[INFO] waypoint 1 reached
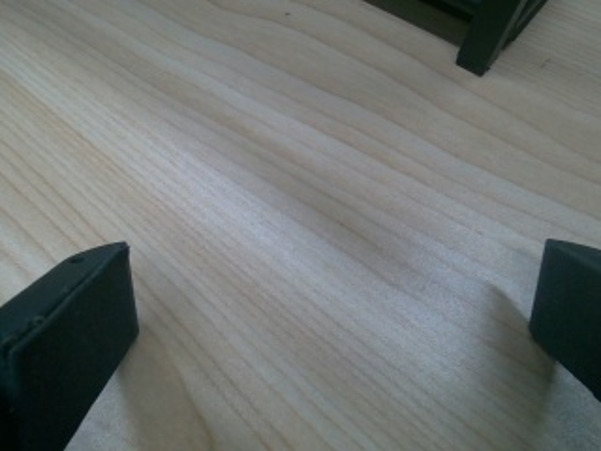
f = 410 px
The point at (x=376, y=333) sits 95 mm from the camera.
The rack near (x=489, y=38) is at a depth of 123 mm.
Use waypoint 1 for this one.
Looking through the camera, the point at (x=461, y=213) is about 110 mm away.
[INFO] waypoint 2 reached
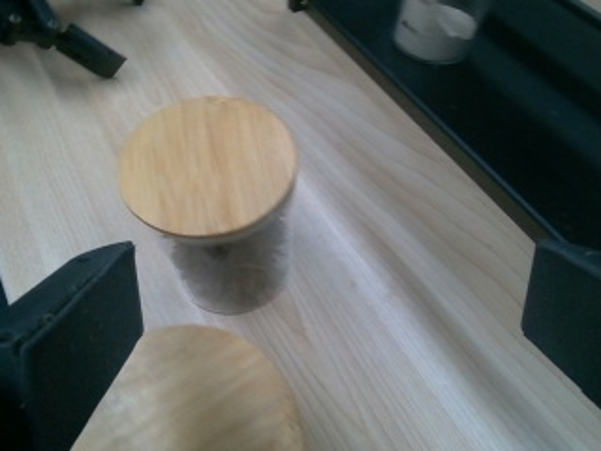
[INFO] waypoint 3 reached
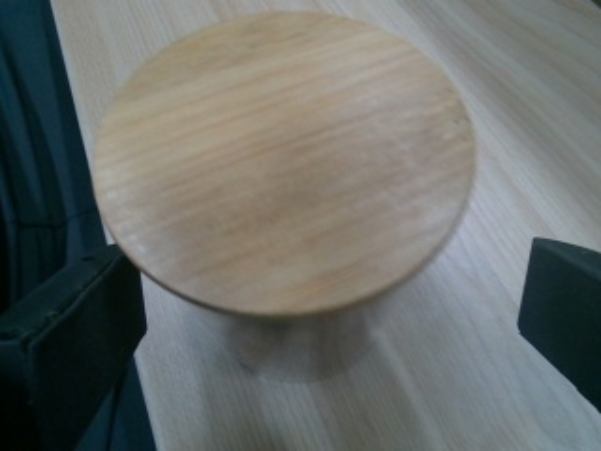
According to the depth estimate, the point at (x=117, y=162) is 71 mm from the camera.
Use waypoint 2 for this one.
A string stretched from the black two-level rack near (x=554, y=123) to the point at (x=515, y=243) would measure 96 mm.
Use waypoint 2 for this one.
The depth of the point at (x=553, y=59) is 310 mm.
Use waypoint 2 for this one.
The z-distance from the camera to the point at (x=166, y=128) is 161 mm.
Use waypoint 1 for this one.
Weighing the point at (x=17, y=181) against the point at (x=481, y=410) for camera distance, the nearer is the point at (x=481, y=410).
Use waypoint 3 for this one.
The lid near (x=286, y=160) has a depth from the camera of 70 mm.
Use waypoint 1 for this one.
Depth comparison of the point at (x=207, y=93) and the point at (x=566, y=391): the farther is the point at (x=207, y=93).
